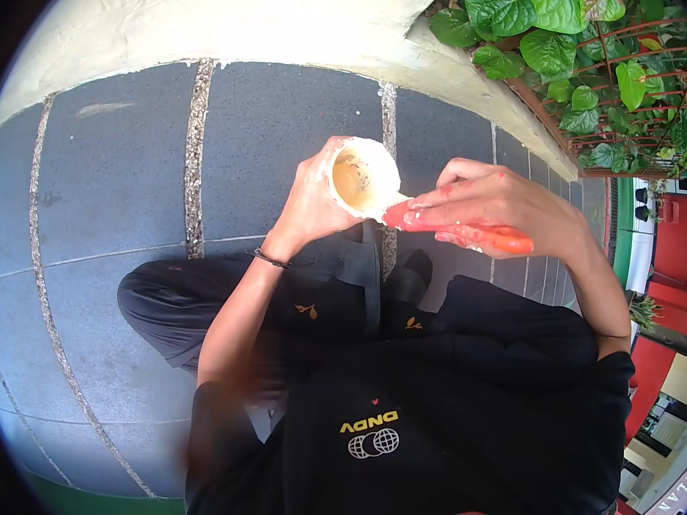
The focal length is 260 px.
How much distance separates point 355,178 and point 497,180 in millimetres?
219

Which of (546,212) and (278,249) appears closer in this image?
(546,212)

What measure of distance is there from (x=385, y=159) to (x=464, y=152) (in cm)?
51.0

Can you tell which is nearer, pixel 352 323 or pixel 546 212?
pixel 546 212

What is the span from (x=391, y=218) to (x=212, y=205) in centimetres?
36.1

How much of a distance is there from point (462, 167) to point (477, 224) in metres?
0.06

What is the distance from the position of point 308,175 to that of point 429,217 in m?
0.14

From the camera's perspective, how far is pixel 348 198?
366 millimetres

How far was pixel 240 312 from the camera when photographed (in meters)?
0.30

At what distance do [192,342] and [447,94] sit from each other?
0.79 meters

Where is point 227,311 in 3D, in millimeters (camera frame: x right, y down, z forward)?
(-151, 69, 312)

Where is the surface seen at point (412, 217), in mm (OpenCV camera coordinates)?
(59, -34, 218)

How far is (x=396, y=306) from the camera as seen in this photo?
577 mm

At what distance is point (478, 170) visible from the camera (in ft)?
0.64

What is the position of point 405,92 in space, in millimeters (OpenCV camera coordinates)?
(149, -421, 561)

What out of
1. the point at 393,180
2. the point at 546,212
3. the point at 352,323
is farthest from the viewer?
the point at 352,323

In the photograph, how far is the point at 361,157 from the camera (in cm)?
31.4

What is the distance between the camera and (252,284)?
0.30 meters

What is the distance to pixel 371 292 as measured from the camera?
0.51m

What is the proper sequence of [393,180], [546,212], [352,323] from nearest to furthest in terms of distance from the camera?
[546,212]
[393,180]
[352,323]

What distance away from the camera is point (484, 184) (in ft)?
0.59

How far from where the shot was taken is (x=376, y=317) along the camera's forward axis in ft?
1.69
